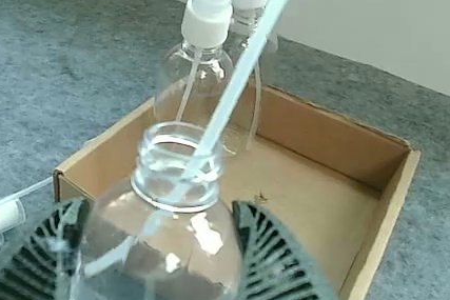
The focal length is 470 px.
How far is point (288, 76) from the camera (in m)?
0.423
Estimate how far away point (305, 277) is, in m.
0.090
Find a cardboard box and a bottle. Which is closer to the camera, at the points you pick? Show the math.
Cardboard box: pixel (331, 175), depth ≈ 32.0 cm
Bottle: pixel (156, 281), depth ≈ 10.2 cm
Compare the depths: 10.2 < 32.0
Closer to the camera: bottle
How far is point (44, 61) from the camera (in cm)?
39.8
